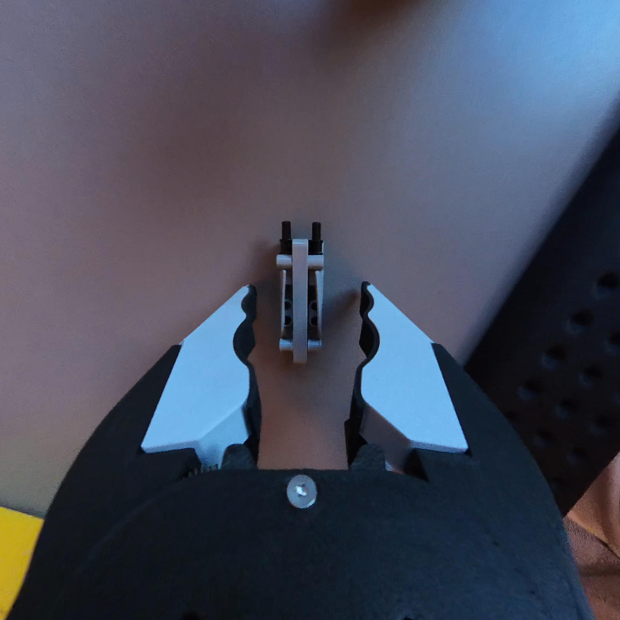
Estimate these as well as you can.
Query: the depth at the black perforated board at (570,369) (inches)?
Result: 5.6 in.
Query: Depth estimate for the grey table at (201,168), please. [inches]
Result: 5.7 in.
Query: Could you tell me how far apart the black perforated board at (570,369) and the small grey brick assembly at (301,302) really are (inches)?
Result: 5.9 in.
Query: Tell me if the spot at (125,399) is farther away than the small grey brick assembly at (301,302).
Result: No.
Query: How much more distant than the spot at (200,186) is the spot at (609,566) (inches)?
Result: 38.1 in.
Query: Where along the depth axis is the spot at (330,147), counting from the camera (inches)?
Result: 5.6 in.
